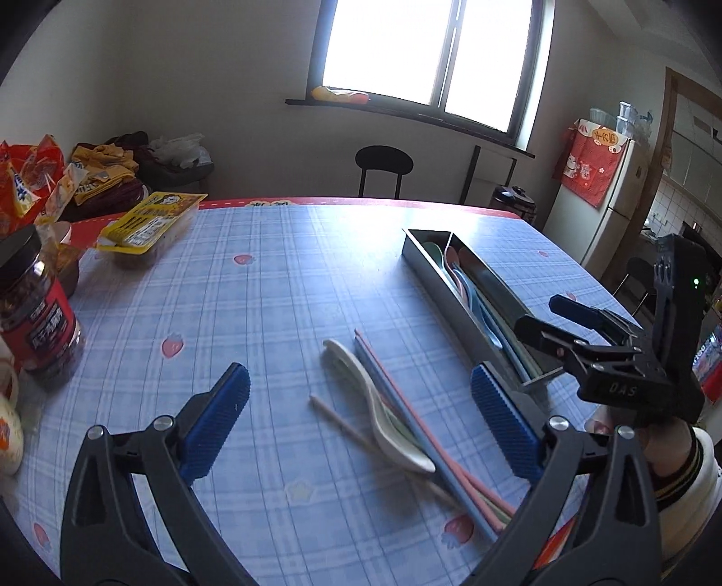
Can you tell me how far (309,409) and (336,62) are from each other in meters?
1.399

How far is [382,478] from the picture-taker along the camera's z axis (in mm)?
167

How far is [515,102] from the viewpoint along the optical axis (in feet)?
4.356

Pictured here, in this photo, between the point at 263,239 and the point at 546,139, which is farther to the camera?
the point at 546,139

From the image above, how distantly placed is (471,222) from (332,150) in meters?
0.823

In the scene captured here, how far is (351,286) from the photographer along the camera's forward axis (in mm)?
340

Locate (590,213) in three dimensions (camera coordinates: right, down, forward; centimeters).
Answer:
(150.2, -49.6, 131.3)

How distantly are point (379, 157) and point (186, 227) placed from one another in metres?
0.895

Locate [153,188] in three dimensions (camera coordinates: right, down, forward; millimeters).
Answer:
(-692, -336, 690)

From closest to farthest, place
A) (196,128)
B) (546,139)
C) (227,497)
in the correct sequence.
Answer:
(227,497), (196,128), (546,139)

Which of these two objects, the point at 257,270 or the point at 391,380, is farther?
the point at 257,270

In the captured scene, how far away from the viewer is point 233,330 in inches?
10.01

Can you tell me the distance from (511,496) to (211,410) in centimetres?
22.8

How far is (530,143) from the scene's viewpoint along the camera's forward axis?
1407 millimetres

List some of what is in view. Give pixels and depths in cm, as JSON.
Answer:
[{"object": "white spoon", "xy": [381, 427], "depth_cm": 18.7}, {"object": "blue chopstick", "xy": [417, 431], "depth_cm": 19.1}, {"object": "pink chopstick", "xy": [445, 457], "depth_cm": 17.3}, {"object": "checked tablecloth", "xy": [252, 288], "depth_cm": 30.7}]

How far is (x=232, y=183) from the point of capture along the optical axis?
1090 millimetres

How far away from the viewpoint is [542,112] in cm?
126.7

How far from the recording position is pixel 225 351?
23.2cm
